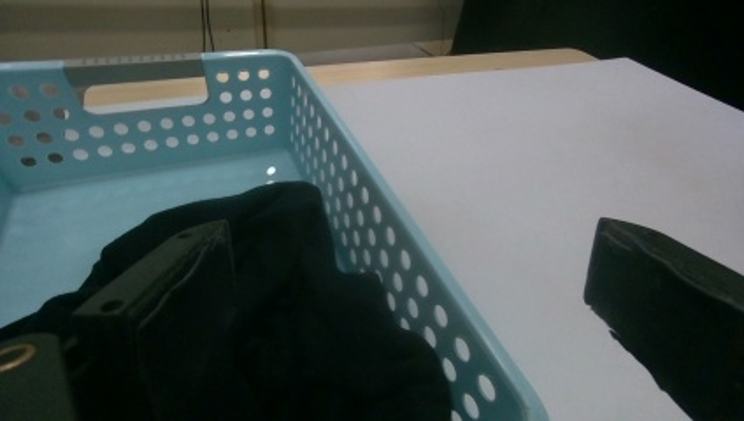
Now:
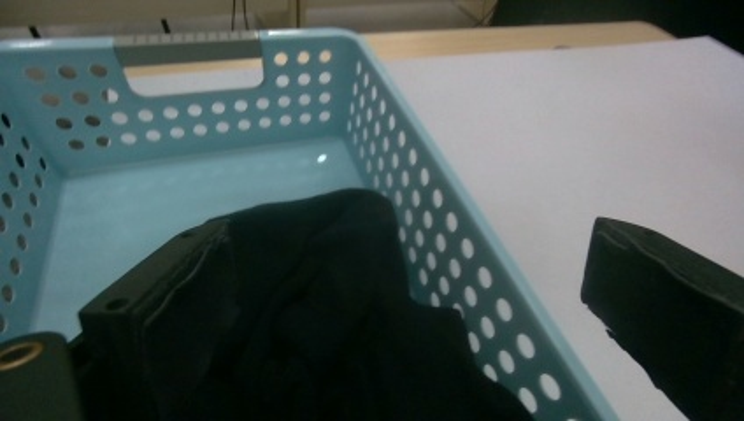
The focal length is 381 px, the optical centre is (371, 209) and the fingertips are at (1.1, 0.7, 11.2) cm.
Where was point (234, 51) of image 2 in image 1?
[178, 71]
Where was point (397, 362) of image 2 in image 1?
[318, 318]
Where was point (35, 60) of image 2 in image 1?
out of view
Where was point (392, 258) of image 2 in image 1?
[319, 237]
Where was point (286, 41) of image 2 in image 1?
[226, 60]
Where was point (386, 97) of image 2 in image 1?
[320, 109]
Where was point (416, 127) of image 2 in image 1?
[345, 133]
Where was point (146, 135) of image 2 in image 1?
[98, 151]
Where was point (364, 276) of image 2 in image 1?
[291, 250]
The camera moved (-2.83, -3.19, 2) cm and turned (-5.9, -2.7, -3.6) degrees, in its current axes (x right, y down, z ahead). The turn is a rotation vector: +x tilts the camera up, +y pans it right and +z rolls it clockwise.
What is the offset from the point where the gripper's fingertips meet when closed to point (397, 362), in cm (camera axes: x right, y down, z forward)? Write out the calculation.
Same point in image 1: (318, 318)
Lens distortion: small
With the camera's turn undone = (318, 318) rotated by (5.9, 2.7, 3.6) degrees = (332, 273)
Disparity in y = 273 − 362 = -89 px
Pixels from centre = 273 − 209 = 64 px
Depth = (focal length × move down − pixels from centre × move ahead) / disparity = (381 × (-3.19) − 64 × 2) / (-89) = (-1215.39 − 128) / (-89) = -1343.39 / (-89) = 15.1 cm
Right of the camera = (x − centre x) × depth / focal length = (397 − 371) × 15.1 / 381 = 1.0 cm
Down from the camera = (y − centre y) × depth / focal length = (362 − 209) × 15.1 / 381 = 6.1 cm
Offset = (right, down, depth) − fingertips = (1.0, 6.1, 15.1) − (1.1, 0.7, 11.2) = (-0.1, 5.4, 3.9) cm
Would the fingertips close on that exact spot? no
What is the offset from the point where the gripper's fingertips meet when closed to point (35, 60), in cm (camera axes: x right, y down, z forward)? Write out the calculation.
Same point in image 1: out of view, so can't triangulate
Depth by eye ≈ 20.2 cm
Right of the camera = (x − centre x) × depth / focal length = (35 − 371) × 20.2 / 381 = -17.8 cm
Down from the camera = (y − centre y) × depth / focal length = (60 − 209) × 20.2 / 381 = -7.9 cm
Offset = (right, down, depth) − fingertips = (-17.8, -7.9, 20.2) − (1.1, 0.7, 11.2) = (-18.9, -8.6, 9.0) cm
Would the fingertips close on that exact spot? no
